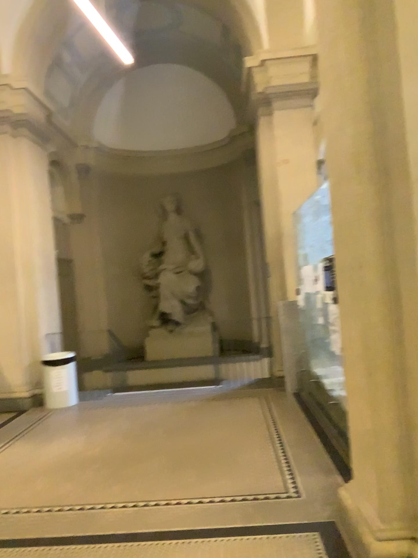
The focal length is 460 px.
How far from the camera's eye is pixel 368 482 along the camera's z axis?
244 centimetres

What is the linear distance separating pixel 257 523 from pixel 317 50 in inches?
114

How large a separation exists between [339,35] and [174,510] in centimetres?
317

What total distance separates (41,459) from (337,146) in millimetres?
3848

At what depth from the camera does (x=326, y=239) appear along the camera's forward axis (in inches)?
114

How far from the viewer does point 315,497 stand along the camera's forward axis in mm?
3289

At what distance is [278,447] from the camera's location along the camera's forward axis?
4.28 meters

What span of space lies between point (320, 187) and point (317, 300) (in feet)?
4.99

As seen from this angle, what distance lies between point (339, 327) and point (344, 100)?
3.92 feet

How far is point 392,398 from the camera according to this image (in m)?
2.37

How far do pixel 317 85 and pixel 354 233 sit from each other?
0.92 metres

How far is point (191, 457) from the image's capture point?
4188 mm

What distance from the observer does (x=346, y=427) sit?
8.45 ft

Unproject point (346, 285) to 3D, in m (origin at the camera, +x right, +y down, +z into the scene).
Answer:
(0.72, 0.07, 2.43)

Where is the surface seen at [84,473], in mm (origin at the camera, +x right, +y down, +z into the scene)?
(-1063, 1726, 4016)

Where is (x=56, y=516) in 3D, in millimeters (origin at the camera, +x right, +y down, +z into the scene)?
(-1072, 1724, 3293)

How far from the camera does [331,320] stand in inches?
153

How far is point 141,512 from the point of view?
129 inches
